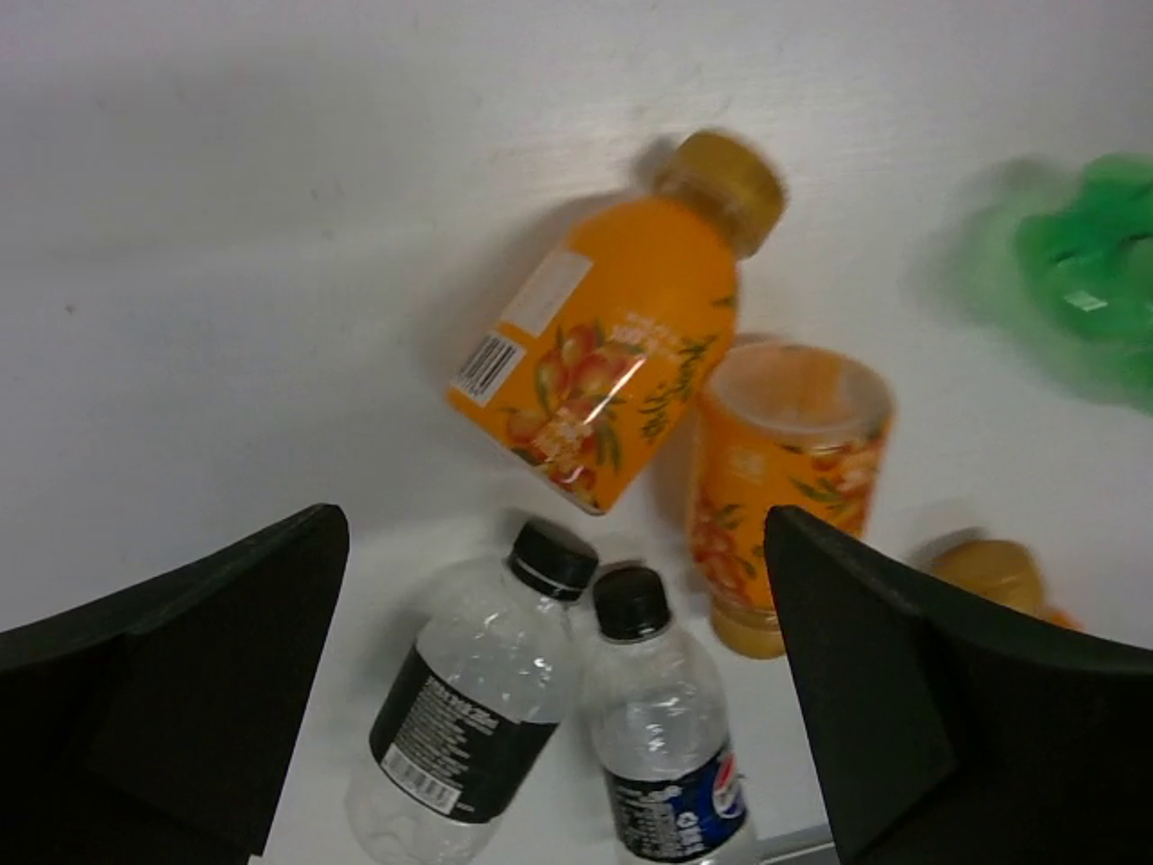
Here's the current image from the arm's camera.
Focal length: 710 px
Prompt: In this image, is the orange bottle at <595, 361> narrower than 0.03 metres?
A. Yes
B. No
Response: B. No

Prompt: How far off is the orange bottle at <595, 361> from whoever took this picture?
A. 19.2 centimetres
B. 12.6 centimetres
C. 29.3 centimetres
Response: A. 19.2 centimetres

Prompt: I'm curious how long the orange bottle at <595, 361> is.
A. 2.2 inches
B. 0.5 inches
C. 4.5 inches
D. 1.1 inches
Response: C. 4.5 inches

